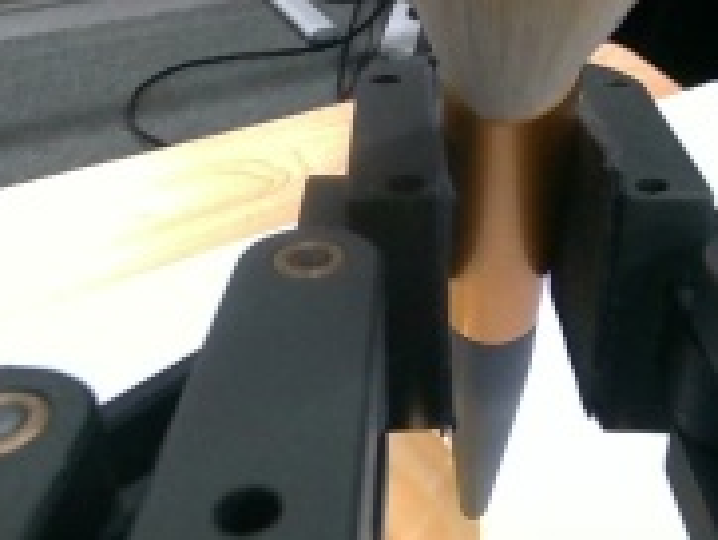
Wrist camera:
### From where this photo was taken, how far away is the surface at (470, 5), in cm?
8.4

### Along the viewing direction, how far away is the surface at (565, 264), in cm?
10.5

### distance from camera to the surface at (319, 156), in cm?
50.9

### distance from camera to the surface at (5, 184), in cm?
135.2

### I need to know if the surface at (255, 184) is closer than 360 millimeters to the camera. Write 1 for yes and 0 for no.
0

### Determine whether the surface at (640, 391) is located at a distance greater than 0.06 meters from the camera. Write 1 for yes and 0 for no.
1

